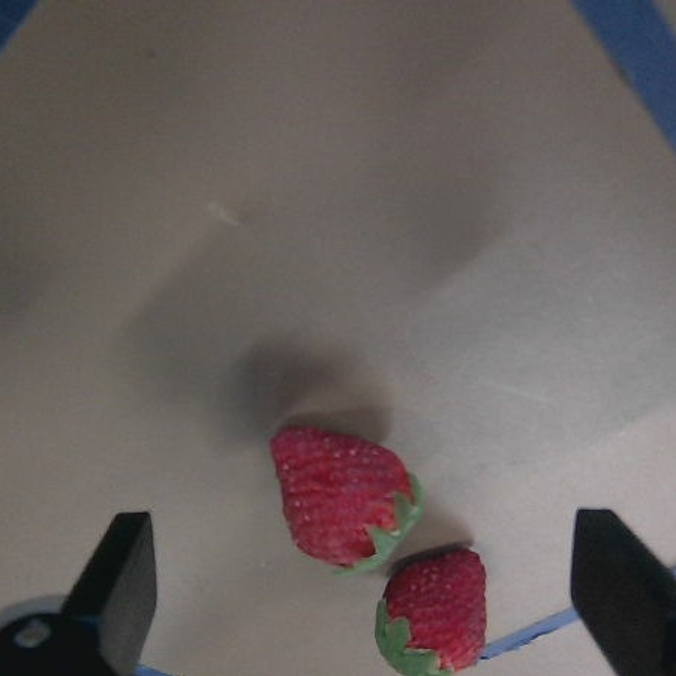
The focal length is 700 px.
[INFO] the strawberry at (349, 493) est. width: 0.038 meters
